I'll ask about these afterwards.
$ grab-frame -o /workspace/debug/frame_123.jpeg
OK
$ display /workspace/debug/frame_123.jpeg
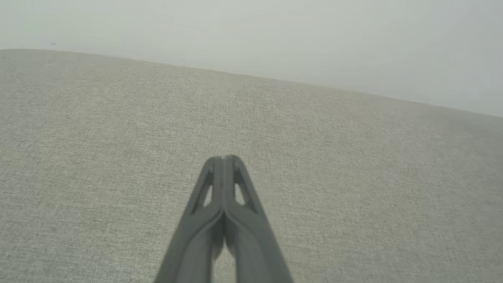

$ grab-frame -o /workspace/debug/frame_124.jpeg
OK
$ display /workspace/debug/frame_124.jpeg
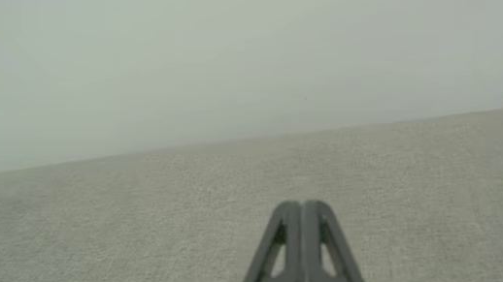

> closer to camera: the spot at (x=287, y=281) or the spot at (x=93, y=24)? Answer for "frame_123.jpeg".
The spot at (x=287, y=281)
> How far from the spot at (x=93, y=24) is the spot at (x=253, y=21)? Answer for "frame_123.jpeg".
0.330 m
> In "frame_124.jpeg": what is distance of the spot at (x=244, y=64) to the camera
0.681 m
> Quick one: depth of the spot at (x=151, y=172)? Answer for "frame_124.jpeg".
0.504 m
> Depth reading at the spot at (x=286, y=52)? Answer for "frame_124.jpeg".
0.662 m
